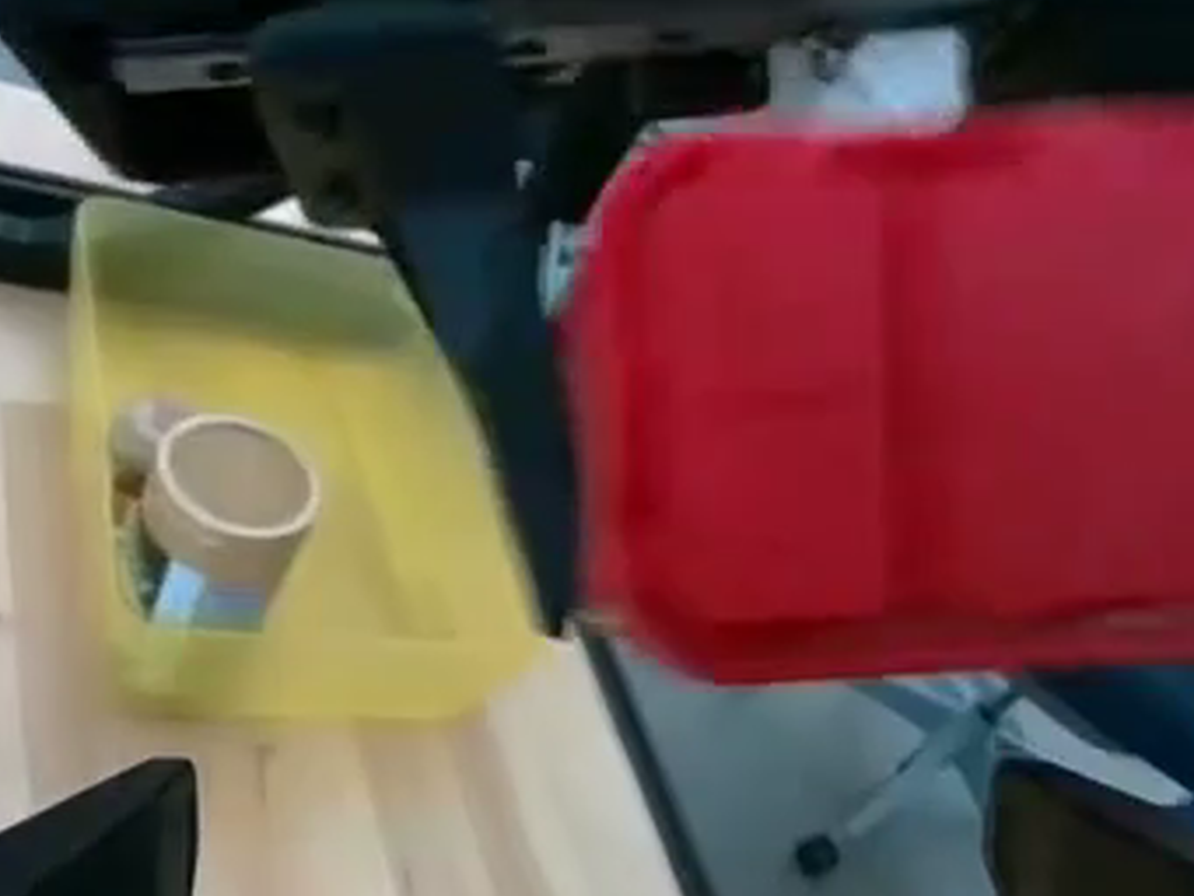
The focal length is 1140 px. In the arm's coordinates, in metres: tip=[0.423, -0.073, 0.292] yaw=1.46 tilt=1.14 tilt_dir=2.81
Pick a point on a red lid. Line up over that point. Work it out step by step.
Red lid: pixel (954, 348)
Where the gripper would land: (605, 803)
Gap right in the picture: about 0.008 m
Gap up in the picture: about 0.018 m
Picture right, in the arm's axes = (cos(yaw), sin(yaw)) = (cos(1.46), sin(1.46)) = (0.111, 0.994)
Picture up, in the arm's axes = (-sin(yaw), cos(yaw)) = (-0.994, 0.111)
Move = gap right * picture right + gap up * picture up = 0.008 * (0.111, 0.994) + 0.018 * (-0.994, 0.111) = (-0.017, 0.010) m
New position = tip + move = (0.423, -0.073) + (-0.017, 0.010) = (0.406, -0.063) m
Length of the move = sqrt((-0.017)^2 + 0.010^2) = 0.01972 m
Lined up before the move (within 0.02 m)? 0.01972 < 0.02, so yes
